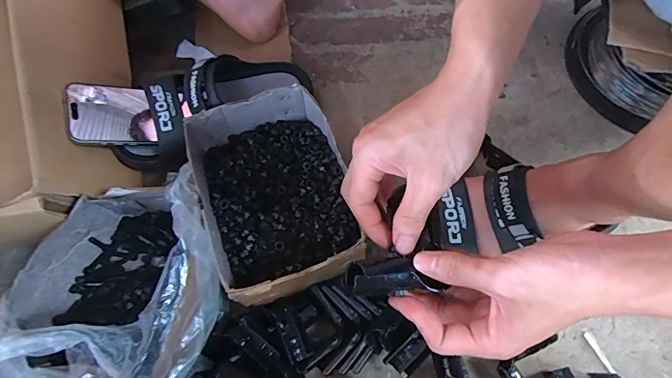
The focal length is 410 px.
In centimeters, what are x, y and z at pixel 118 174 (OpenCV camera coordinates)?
(-25.2, -1.7, 46.9)

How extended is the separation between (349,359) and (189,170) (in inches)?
9.94

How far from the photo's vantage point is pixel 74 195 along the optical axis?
414mm

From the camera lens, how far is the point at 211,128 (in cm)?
46.5

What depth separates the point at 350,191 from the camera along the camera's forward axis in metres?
0.302

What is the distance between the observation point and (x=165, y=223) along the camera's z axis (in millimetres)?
488

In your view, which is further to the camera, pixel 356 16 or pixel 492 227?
pixel 356 16

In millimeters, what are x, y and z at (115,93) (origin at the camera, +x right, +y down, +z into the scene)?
(-249, -107, 458)

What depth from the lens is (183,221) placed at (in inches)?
14.84

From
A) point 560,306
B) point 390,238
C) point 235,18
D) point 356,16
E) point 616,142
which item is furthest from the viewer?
point 356,16

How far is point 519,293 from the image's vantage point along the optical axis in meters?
0.250

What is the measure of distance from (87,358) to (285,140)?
0.286 m

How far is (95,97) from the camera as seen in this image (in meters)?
0.443

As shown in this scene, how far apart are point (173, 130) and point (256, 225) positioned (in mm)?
147

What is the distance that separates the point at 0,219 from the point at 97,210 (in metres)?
0.087

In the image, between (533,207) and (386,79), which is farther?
(386,79)

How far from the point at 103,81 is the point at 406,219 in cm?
40.8

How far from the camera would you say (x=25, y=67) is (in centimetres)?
40.4

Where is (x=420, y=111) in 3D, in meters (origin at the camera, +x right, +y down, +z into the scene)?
(0.057, -0.052, 0.272)

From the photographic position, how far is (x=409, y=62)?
58.1cm

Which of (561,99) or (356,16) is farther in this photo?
(356,16)

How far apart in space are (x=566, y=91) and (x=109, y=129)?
57.0 centimetres

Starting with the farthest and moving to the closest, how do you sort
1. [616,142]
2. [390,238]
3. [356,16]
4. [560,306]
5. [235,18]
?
[356,16], [235,18], [616,142], [390,238], [560,306]
